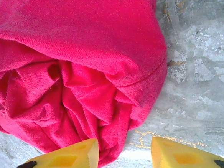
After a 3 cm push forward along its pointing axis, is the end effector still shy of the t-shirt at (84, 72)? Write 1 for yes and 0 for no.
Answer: 1
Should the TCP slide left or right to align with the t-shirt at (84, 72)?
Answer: It's left for the t-shirt at (84, 72).
